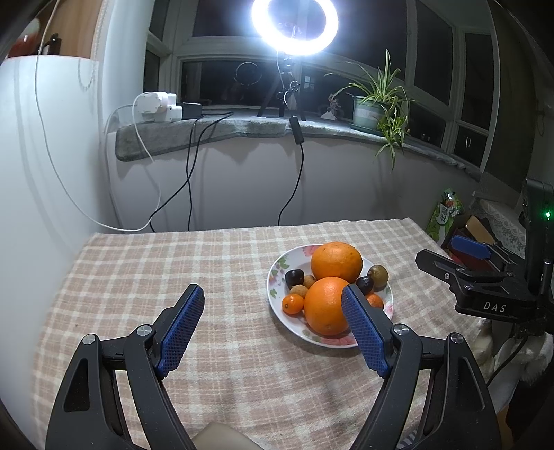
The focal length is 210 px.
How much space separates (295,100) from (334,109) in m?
0.749

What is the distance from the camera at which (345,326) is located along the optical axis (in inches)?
7.89

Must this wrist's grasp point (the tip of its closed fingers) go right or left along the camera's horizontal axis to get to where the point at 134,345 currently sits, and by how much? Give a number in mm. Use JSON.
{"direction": "left", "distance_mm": 53}

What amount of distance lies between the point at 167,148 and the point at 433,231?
1041 mm

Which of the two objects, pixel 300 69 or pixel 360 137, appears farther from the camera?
pixel 300 69

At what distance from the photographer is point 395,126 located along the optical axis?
0.418m

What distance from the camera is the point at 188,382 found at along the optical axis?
170mm

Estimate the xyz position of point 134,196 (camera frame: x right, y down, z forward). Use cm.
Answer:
(-36.8, -9.1, 47.5)

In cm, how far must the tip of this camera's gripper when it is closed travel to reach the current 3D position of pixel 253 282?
18.3

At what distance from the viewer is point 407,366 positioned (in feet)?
0.167

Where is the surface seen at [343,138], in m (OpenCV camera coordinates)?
(0.190, -0.244, 0.511)

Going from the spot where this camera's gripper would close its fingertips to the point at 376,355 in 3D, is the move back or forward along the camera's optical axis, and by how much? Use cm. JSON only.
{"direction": "back", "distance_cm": 6.4}

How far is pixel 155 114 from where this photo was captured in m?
0.409

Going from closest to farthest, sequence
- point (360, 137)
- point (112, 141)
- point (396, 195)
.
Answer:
point (112, 141) < point (360, 137) < point (396, 195)

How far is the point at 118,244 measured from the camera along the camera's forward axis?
33.1 centimetres

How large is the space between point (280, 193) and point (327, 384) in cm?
47.2

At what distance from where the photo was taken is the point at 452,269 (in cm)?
12.2

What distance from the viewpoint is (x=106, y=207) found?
1.410 ft

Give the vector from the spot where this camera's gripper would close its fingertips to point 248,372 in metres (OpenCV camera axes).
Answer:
(-0.026, 0.118, 0.060)

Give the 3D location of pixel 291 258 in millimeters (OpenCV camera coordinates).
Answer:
(28, 42, 315)

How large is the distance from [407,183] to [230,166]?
1.995ft

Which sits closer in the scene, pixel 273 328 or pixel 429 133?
pixel 273 328

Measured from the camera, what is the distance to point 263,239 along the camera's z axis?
395 mm

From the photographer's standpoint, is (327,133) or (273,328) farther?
(327,133)

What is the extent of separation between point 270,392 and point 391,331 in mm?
170

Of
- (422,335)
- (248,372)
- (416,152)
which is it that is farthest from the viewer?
(416,152)

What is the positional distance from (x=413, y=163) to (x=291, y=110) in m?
0.470
